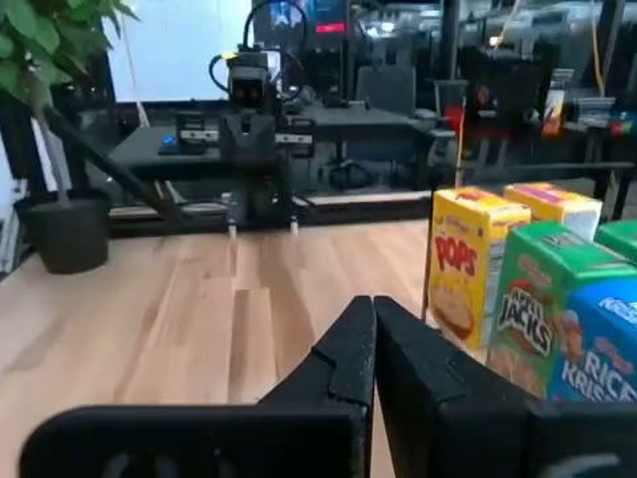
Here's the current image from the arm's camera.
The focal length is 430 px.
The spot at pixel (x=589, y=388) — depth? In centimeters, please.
20.1 cm.
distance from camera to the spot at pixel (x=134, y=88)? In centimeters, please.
331.9 cm.
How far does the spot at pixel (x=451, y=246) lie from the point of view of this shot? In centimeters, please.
36.6 cm.
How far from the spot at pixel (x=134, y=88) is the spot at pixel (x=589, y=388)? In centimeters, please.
367.9 cm.
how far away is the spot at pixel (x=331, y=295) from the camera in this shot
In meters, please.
0.554 m.
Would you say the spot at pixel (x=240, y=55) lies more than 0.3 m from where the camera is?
Yes.
